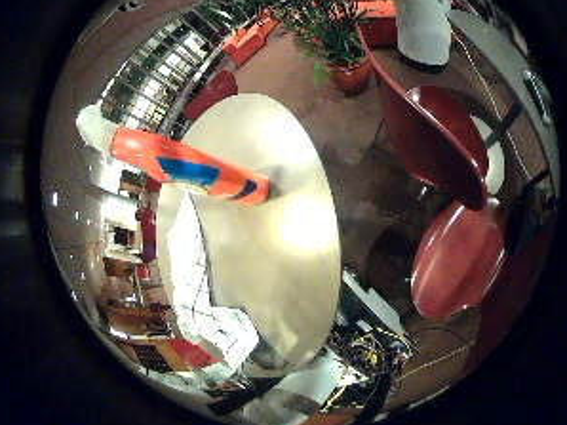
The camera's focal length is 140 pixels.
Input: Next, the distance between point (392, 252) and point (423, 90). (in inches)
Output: That's roughly 36.1 in.
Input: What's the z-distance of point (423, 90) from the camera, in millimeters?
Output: The camera is 284 mm from point (423, 90).
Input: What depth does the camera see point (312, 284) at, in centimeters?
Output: About 19.0 cm.
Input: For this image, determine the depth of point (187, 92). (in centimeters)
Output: 320.7 cm from the camera.
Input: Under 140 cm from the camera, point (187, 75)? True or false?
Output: False
